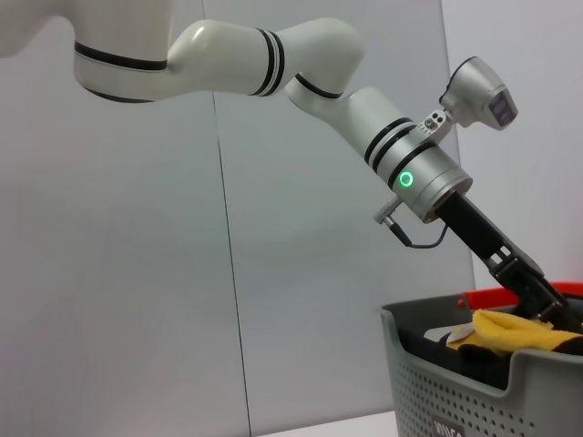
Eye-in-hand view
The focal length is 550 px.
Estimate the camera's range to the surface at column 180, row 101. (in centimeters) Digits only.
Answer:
79.3
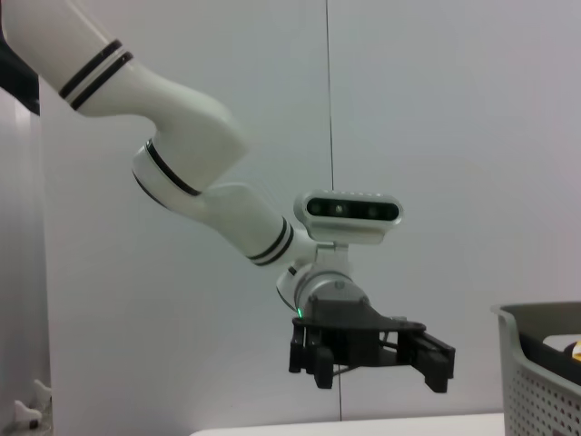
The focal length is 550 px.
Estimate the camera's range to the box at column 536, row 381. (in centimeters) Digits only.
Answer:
50.0
